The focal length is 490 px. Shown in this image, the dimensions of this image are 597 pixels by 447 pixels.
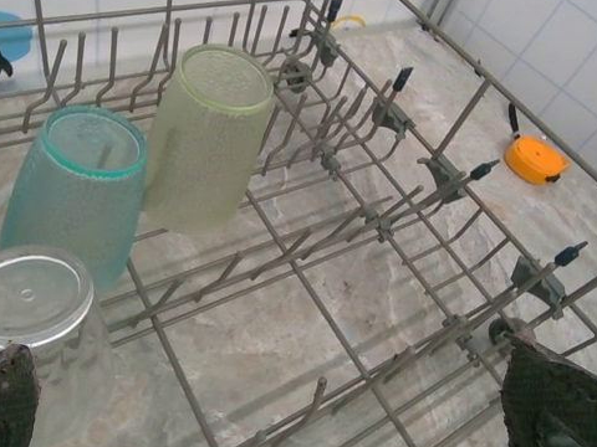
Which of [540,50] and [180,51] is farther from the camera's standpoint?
[540,50]

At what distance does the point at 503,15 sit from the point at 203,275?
59.5cm

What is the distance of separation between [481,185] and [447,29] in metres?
0.36

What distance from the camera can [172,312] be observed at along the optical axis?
35.1 centimetres

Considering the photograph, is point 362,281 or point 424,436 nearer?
point 424,436

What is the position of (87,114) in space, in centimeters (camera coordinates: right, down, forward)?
(-11.5, -5.9, 25.4)

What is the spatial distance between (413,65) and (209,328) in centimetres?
47.1

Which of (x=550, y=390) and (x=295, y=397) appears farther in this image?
(x=295, y=397)

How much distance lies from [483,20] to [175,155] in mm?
615

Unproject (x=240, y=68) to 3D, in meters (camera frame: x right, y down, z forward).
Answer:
(-0.035, -0.094, 0.290)

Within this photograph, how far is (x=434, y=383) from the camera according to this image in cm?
37.8

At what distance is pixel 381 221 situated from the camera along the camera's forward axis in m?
0.39

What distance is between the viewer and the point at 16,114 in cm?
40.4

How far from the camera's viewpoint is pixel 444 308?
0.38 meters

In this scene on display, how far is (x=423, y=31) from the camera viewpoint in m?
0.72

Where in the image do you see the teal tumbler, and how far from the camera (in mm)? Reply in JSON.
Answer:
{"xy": [80, 194], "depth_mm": 232}

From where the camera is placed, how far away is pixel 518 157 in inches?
22.02

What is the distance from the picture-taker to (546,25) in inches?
25.96
